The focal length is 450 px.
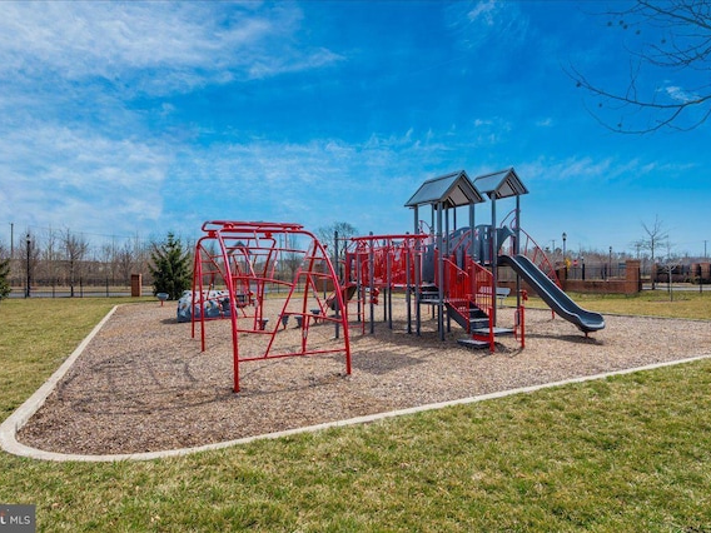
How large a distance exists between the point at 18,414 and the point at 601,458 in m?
5.89

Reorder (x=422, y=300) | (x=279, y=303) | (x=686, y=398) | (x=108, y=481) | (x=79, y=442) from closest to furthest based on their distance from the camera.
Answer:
(x=108, y=481) < (x=79, y=442) < (x=686, y=398) < (x=422, y=300) < (x=279, y=303)

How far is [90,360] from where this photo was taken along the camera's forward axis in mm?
8323

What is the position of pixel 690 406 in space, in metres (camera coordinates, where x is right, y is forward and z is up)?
(3.69, 5.05, -1.54)

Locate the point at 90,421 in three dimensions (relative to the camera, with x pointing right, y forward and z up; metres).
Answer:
(-2.90, 4.93, -1.69)

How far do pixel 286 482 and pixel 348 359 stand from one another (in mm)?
3478

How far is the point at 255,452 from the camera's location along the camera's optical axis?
12.7 feet

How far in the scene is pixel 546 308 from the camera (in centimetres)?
1891

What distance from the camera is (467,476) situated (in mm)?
3457

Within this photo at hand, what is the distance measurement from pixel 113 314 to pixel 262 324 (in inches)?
417

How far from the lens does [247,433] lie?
443 cm

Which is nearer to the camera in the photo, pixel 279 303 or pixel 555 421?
pixel 555 421

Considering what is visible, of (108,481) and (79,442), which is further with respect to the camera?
(79,442)

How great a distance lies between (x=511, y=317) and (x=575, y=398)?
1028 cm

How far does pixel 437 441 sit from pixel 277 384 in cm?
285

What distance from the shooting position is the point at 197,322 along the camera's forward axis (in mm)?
13863

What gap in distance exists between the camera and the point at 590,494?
3.17 metres

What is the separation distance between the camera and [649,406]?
5065 mm

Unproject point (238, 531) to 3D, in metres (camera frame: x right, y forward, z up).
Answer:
(-0.71, 2.76, -1.61)

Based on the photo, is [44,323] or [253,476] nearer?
[253,476]

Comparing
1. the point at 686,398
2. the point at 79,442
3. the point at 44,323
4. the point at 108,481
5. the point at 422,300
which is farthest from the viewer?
the point at 44,323

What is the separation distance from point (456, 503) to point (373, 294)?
28.1 feet

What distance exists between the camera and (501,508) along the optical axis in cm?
300
